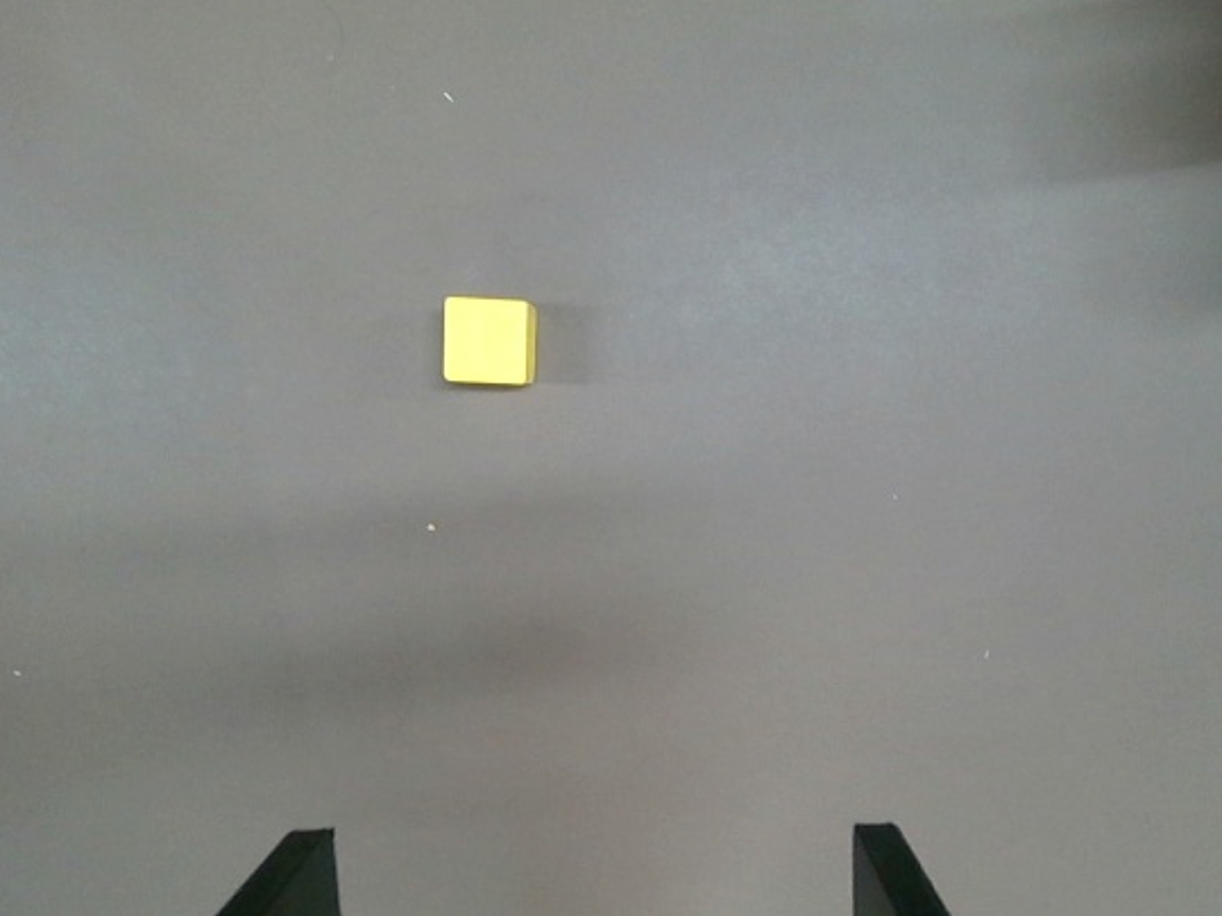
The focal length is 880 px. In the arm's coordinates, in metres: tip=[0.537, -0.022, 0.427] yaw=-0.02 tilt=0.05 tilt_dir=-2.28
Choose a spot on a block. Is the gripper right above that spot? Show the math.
Block: at (486, 341)
Going straight down, the gripper lands at: (652, 512)
Error right in the image ≈ -0.096 m
Error up in the image ≈ 0.111 m
Image right, in the arm's axes = (cos(yaw), sin(yaw)) = (cos(-0.02), sin(-0.02)) = (1.000, -0.020)
Image up, in the arm's axes = (-sin(yaw), cos(yaw)) = (0.020, 1.000)
Move = error right × image right + error up × image up = -0.096 × (1.000, -0.020) + 0.111 × (0.020, 1.000) = (-0.094, 0.113) m
Target = tip + move = (0.537, -0.022) + (-0.094, 0.113) = (0.443, 0.091) m
Distance to move = √((-0.094)² + 0.113²) = 0.147 m
Lined up (within 0.02 m)? 0.147 ≥ 0.02, so no
